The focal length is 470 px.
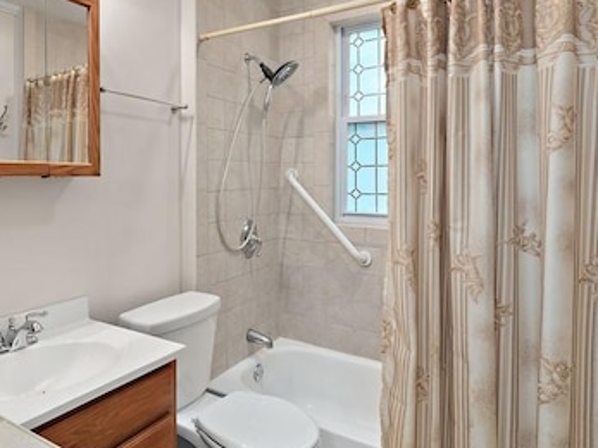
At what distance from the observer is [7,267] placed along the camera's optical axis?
140 cm

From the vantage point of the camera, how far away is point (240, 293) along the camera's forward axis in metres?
2.51

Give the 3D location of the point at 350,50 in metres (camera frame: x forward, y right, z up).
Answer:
(2.76, 0.29, 1.02)

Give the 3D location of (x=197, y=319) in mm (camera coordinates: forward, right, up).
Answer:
(1853, -409, -370)

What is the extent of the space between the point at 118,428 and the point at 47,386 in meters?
0.29

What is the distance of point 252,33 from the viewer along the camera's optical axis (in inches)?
99.2

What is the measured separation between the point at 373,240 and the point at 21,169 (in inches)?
72.2

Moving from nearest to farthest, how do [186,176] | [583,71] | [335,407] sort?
[583,71], [186,176], [335,407]

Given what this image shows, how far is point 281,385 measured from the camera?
2.67 m

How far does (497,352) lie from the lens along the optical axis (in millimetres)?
1745

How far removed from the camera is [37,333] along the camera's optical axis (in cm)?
144

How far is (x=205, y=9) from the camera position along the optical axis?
2.09m

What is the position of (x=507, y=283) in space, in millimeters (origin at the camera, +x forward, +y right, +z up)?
(1727, 667, -185)

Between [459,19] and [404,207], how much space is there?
2.24 ft

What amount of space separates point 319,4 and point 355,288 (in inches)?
63.6

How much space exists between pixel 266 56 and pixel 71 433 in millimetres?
2178

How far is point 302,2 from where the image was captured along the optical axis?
8.91 ft

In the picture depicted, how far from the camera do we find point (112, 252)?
178 cm

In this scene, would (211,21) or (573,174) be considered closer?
(573,174)

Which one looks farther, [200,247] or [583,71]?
[200,247]

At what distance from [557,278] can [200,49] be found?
1.63 meters

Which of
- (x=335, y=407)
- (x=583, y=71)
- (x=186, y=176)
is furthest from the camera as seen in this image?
(x=335, y=407)
